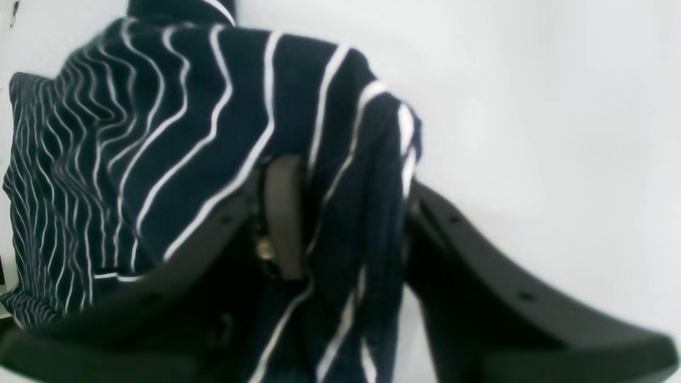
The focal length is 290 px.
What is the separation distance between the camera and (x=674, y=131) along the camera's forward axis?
0.241 ft

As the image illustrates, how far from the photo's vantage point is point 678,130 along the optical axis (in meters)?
0.073

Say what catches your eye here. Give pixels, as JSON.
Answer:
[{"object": "T-shirt", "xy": [175, 133]}]

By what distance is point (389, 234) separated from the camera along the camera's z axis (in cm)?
8.5

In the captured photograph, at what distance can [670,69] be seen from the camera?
0.242 feet
